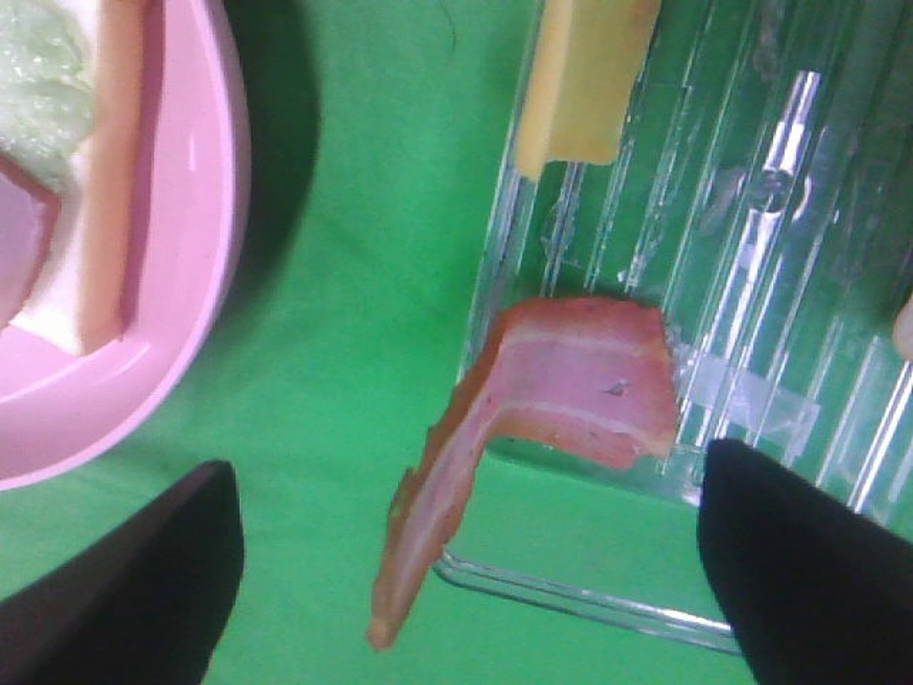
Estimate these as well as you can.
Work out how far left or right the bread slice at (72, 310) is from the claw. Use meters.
Left: 0.103 meters.
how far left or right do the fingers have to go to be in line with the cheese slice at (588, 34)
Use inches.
Right: 1.0 inches.
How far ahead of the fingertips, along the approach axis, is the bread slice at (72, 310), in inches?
3.3 inches.
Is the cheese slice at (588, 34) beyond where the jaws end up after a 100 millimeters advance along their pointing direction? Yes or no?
No.
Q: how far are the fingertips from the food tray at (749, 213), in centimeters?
11.9 centimeters.
